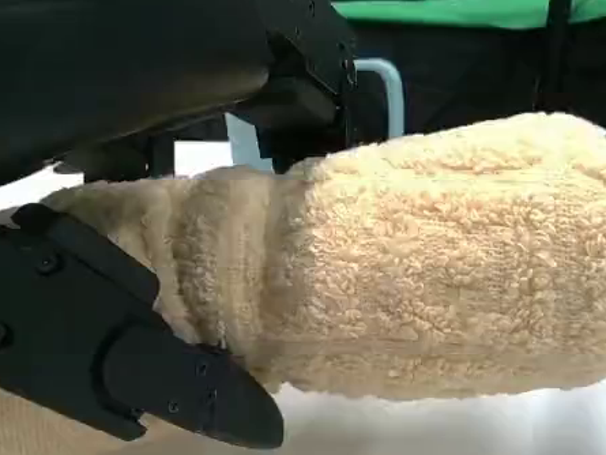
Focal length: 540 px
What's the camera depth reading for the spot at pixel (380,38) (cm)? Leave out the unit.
68.8
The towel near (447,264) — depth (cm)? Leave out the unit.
10.3
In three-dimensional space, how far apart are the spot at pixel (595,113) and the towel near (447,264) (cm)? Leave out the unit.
63.8
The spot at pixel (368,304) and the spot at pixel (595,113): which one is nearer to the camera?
spot at pixel (368,304)
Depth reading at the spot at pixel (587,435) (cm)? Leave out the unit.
16.0
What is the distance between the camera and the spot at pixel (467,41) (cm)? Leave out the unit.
64.7
